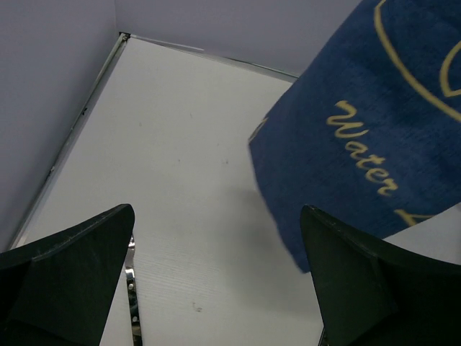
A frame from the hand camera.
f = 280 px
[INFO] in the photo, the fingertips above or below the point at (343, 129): below
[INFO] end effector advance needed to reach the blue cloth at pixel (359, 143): 8.3 centimeters
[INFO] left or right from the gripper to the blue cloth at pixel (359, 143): right
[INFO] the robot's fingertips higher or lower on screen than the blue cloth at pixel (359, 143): lower
